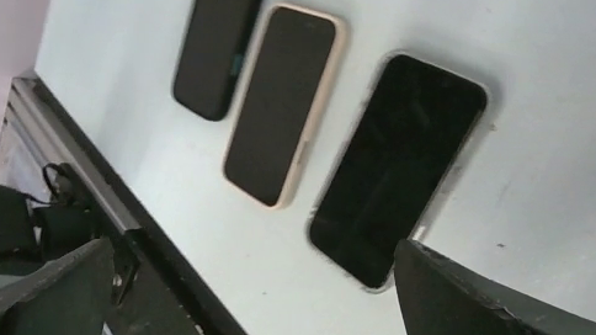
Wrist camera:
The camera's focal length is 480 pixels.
width (the black phone at (422, 110)): 6.6 cm
the black phone at (422, 110) major axis length: 14.7 cm
estimated depth of the black phone at (422, 110): 29.6 cm
